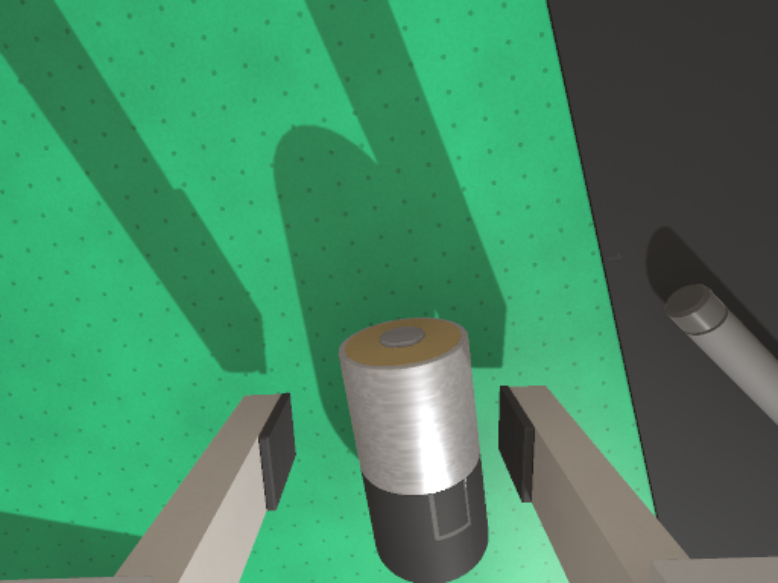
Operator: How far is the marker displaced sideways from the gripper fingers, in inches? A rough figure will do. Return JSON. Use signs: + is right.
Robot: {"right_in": 3}
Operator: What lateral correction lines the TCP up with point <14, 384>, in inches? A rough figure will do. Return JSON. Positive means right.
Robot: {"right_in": -5}
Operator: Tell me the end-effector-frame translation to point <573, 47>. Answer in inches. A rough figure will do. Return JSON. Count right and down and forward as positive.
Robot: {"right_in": 2, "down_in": -4, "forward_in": 0}
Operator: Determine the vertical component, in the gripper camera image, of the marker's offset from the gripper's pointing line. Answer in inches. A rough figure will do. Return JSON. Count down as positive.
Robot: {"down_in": -1}
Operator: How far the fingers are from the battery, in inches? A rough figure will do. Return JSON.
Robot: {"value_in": 1}
